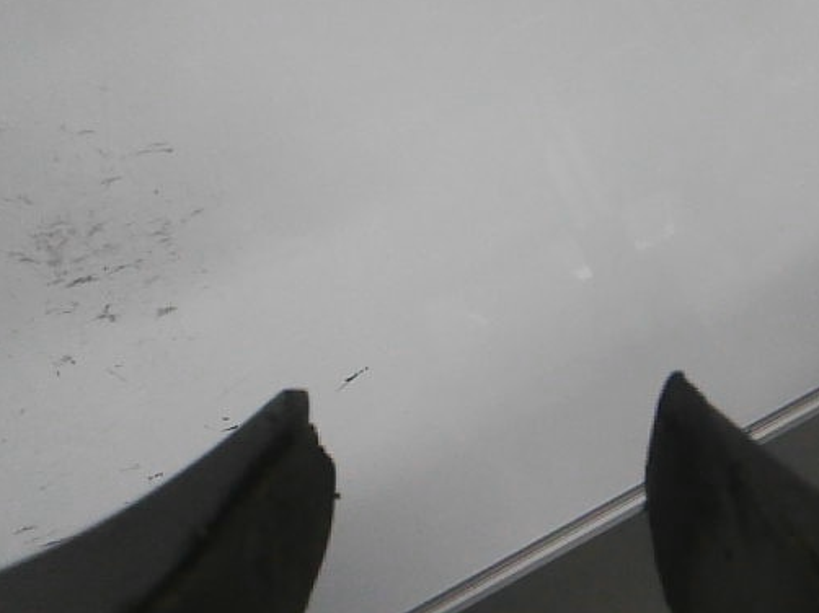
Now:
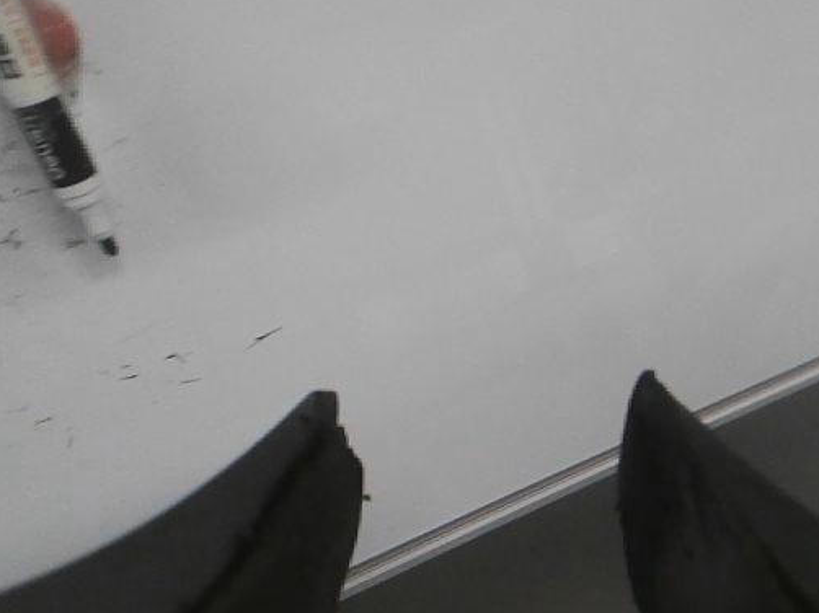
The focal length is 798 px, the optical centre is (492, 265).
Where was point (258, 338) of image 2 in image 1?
[348, 379]
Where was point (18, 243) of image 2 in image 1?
[115, 315]
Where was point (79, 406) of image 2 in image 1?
[184, 460]
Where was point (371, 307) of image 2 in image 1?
[450, 339]
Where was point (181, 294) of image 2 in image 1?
[270, 345]
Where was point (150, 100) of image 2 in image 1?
[226, 166]
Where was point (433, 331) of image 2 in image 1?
[512, 356]
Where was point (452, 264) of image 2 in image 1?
[526, 290]
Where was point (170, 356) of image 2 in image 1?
hidden
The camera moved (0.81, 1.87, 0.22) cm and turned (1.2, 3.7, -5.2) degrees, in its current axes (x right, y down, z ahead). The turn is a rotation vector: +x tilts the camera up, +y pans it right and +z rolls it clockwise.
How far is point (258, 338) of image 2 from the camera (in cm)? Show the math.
Match in image 1: (348, 379)
Lens distortion: small
With the camera's turn undone = (348, 379) rotated by (-1.2, -3.7, 5.2) degrees = (283, 382)
Parallax in y = 382 - 338 = 44 px
Pixels from centre = 382 - 265 = 117 px
Depth = (focal length * move down - pixels from centre * move ahead) / parallax = (798 * 1.87 - 117 * 0.22) / 44 = (1492.26 - 25.74) / 44 = 1466.52 / 44 = 33.3 cm
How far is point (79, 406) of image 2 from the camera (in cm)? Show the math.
Match in image 1: (184, 460)
Lens distortion: small
With the camera's turn undone = (184, 460) rotated by (-1.2, -3.7, 5.2) degrees = (104, 451)
Parallax in y = 451 - 406 = 45 px
Pixels from centre = 451 - 265 = 186 px
Depth = (focal length * move down - pixels from centre * move ahead) / parallax = (798 * 1.87 - 186 * 0.22) / 45 = (1492.26 - 40.92) / 45 = 1451.34 / 45 = 32.3 cm
